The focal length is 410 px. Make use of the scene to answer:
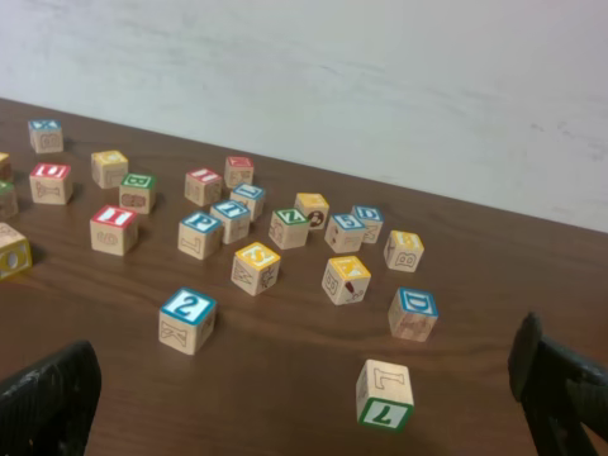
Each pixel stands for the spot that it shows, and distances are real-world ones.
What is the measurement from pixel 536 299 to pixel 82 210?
48.7cm

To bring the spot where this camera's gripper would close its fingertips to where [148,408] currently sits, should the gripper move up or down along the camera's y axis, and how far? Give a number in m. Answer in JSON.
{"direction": "down", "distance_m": 0.078}

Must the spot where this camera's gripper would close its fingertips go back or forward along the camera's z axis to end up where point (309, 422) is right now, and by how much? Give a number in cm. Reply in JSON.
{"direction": "forward", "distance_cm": 17.5}

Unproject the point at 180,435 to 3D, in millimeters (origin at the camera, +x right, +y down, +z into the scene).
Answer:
(-74, 124, 244)

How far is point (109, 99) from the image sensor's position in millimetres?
583

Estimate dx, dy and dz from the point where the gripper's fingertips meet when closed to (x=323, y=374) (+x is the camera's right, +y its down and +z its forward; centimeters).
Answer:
(1.6, 7.4, 21.0)

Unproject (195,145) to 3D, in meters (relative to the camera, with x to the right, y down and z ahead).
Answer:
(-0.158, -0.121, 0.598)

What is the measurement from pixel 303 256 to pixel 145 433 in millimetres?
225

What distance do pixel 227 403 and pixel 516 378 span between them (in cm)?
21.5

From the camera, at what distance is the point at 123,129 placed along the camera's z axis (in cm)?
58.9

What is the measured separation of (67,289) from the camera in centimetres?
31.9

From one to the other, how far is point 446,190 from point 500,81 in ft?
0.540

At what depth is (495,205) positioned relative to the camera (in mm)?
629

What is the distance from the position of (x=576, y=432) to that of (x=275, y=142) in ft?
1.807

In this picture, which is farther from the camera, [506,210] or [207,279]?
[506,210]

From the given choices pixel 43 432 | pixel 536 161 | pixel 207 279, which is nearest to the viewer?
pixel 43 432

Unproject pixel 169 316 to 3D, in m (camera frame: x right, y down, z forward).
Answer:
(-0.092, 0.060, 0.280)

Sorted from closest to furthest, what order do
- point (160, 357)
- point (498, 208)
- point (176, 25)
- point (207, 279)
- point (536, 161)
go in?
point (160, 357)
point (207, 279)
point (176, 25)
point (536, 161)
point (498, 208)

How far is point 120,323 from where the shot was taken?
30.3 centimetres

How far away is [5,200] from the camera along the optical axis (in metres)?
0.364

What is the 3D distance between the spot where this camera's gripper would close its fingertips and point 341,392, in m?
0.217

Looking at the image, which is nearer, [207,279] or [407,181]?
[207,279]

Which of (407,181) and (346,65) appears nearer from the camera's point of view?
(346,65)

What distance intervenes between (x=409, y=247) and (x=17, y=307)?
1.128ft

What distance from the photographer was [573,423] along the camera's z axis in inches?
3.25

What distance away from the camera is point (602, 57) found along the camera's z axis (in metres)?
0.523

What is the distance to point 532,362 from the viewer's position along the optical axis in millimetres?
88
